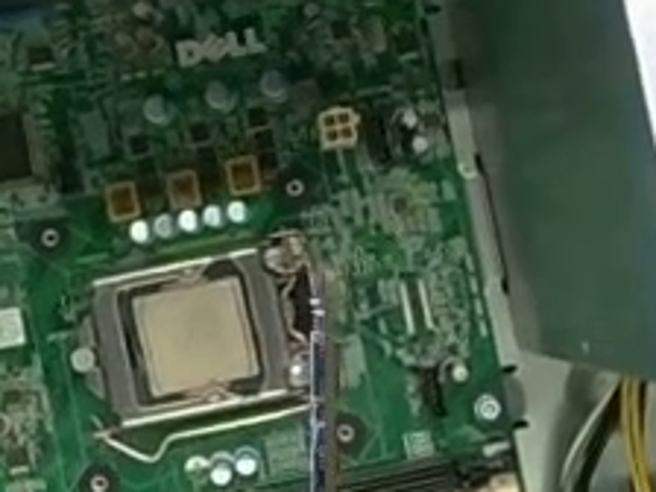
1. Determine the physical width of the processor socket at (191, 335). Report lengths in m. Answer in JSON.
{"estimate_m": 0.06}
